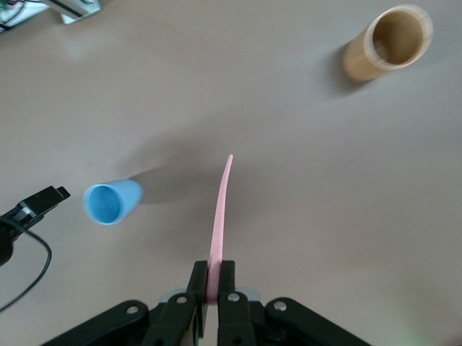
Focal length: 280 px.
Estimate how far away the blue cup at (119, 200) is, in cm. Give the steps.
Real size: about 11.1 cm
Edge pixels: (85, 208), (142, 196)
Size in pixels = sqrt((142 - 85)^2 + (208 - 196)^2) = 58 px
Depth = focal length * real size / size in pixels = 280 * 11.1 / 58 = 53.6 cm
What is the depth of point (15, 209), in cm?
42.5
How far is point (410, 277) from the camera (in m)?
0.562
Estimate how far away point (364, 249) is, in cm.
56.3
